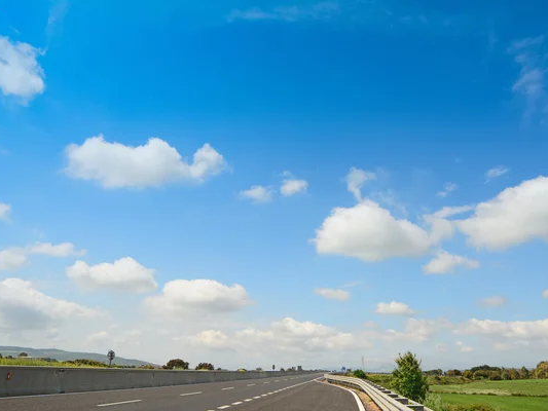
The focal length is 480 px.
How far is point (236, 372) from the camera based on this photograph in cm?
5205

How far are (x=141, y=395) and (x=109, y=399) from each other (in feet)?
10.3

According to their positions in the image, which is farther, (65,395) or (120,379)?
(120,379)

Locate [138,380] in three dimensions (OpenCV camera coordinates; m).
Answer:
(-7.03, 9.09, 25.27)

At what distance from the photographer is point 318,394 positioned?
27707 millimetres

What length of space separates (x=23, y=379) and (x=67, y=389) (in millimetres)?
2614

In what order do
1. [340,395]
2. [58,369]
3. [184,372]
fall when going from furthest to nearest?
[184,372]
[340,395]
[58,369]

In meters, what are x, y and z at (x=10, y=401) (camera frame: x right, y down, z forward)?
(-7.21, 5.37, 13.42)

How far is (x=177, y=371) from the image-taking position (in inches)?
1278

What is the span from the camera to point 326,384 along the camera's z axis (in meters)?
46.4

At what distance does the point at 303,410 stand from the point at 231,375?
1381 inches

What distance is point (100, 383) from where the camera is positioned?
2095 centimetres

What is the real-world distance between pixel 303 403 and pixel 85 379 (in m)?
8.87

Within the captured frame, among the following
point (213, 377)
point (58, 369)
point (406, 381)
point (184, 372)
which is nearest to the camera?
point (58, 369)

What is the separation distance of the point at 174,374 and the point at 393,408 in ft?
72.4

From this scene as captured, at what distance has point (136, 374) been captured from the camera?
82.6ft

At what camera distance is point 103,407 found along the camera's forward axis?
12.8 meters

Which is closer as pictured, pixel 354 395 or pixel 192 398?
pixel 192 398

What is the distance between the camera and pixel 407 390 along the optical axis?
50749mm

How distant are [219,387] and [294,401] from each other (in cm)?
941

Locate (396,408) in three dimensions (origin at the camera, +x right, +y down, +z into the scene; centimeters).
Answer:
(309, 513, 1218)

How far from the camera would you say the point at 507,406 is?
65.5 meters

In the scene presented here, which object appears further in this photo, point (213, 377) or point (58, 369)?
point (213, 377)
